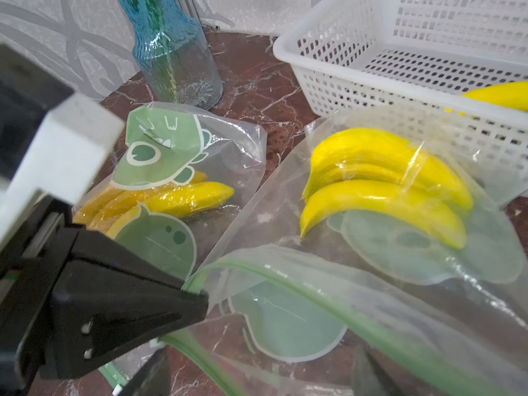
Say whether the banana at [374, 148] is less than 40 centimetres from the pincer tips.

yes

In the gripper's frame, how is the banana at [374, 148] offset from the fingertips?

11.1 centimetres right; 2.0 centimetres up; 19.7 centimetres forward

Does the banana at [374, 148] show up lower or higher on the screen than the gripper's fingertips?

higher

